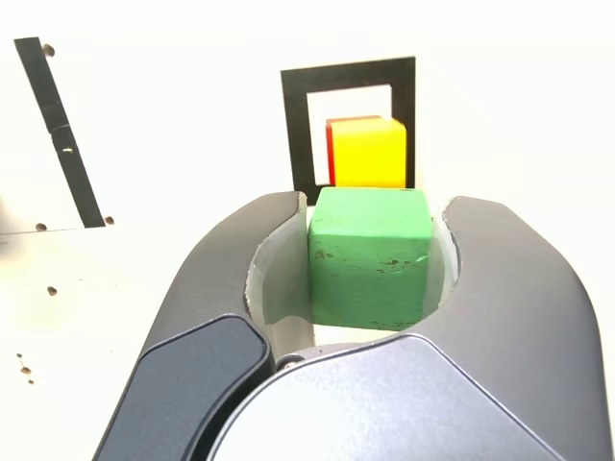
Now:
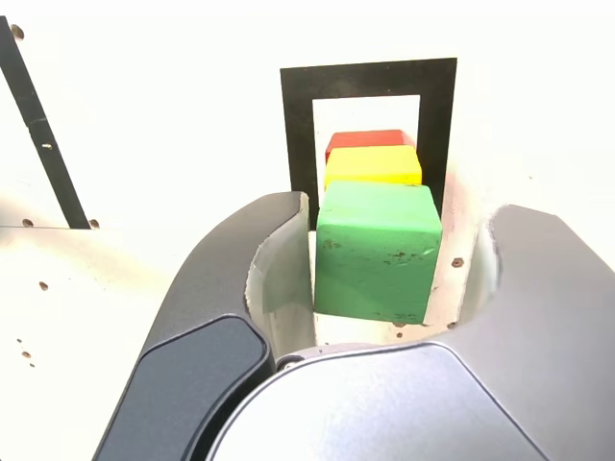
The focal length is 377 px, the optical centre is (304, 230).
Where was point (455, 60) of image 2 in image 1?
[413, 58]
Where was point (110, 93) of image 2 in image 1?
[131, 99]
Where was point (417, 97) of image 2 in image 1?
[388, 86]
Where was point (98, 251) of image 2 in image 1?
[111, 248]
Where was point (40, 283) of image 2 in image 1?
[49, 288]
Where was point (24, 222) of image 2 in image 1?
[37, 226]
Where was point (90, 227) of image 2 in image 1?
[105, 224]
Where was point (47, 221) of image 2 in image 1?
[61, 223]
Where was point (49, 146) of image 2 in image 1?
[70, 150]
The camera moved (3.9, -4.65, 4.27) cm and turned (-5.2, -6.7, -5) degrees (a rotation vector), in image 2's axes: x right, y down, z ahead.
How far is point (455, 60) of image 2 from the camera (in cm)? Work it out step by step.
Match in image 1: (413, 58)
Lens distortion: small
Corrected for the turn = (413, 58) rotated by (5.2, 6.7, 5) degrees = (487, 19)
Shift in y = 19 - 60 = -41 px
Pixels from centre = 19 - 230 = -211 px
Depth = (focal length * move down - pixels from centre * move ahead) / shift = (377 * (-4.65) - (-211) * 4.27) / (-41) = (-1753.05 - (-900.97)) / (-41) = -852.08 / (-41) = 20.8 cm
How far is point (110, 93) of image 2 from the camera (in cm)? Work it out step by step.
Match in image 1: (131, 99)
Lens distortion: small
Corrected for the turn = (131, 99) rotated by (5.2, 6.7, 5) degrees = (190, 53)
Shift in x = 190 - 110 = 80 px
Pixels from centre = 190 - 304 = -114 px
Depth = (focal length * move right - pixels from centre * move ahead) / shift = (377 * 3.9 - (-114) * 4.27) / 80 = (1470.3 - (-486.78)) / 80 = 1957.08 / 80 = 24.5 cm
